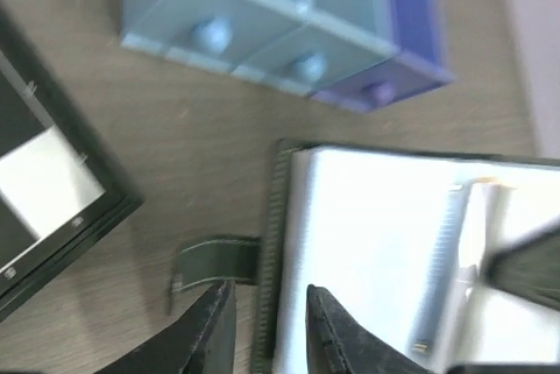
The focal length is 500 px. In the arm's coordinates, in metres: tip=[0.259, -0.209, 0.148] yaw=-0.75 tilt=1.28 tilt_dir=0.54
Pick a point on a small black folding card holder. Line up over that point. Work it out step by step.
Small black folding card holder: pixel (238, 259)
Where the gripper would land: (87, 327)
Offset right in the image ≈ 0.028 m
Offset up in the image ≈ 0.024 m
Image right, in the arm's axes = (cos(yaw), sin(yaw)) = (cos(-0.75), sin(-0.75)) = (0.732, -0.682)
Image up, in the arm's axes = (-sin(yaw), cos(yaw)) = (0.682, 0.732)
Move = offset right · image right + offset up · image up = 0.028 · (0.732, -0.682) + 0.024 · (0.682, 0.732) = (0.037, -0.002) m
New position = tip + move = (0.259, -0.209) + (0.037, -0.002) = (0.296, -0.211) m
Length of the move = √(0.037² + (-0.002)²) = 0.037 m
Lined up before the move (within 0.02 m)? 0.037 ≥ 0.02, so no
